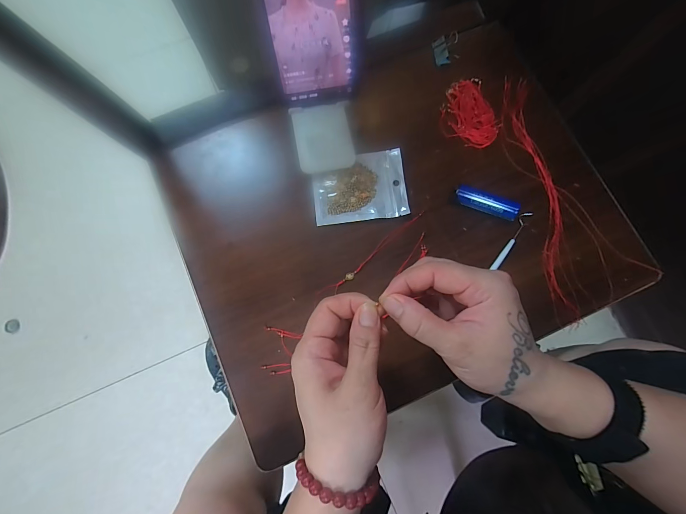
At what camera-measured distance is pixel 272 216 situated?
36.9 cm

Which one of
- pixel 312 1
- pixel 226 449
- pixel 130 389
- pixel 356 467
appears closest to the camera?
pixel 356 467

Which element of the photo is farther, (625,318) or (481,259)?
(625,318)

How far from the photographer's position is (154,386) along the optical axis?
2.301 ft

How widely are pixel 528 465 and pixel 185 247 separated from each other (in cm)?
45.8

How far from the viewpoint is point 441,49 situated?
39.5cm

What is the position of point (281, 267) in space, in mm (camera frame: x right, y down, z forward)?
(-70, 12, 359)

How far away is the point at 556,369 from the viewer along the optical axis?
0.718 feet

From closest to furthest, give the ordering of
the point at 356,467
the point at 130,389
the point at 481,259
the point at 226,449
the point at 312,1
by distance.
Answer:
the point at 356,467 → the point at 312,1 → the point at 481,259 → the point at 226,449 → the point at 130,389

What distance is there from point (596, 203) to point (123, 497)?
1.005 m

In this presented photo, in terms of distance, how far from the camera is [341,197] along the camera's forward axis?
1.199 feet

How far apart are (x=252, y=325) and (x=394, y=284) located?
186 mm

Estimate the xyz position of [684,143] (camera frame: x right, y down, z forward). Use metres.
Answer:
(0.517, -0.172, 0.477)

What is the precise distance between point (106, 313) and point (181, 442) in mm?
351

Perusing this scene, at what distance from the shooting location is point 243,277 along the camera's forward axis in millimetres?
355

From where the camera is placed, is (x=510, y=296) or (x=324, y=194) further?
(x=324, y=194)

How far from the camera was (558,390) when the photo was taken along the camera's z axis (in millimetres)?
212

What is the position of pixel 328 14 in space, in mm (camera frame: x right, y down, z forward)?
(-13, -215, 279)

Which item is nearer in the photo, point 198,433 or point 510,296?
point 510,296

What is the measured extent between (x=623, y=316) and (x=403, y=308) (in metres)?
0.775

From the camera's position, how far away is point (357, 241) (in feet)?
1.176

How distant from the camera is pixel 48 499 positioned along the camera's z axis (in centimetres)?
68.2

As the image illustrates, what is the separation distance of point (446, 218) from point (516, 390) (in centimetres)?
20.7
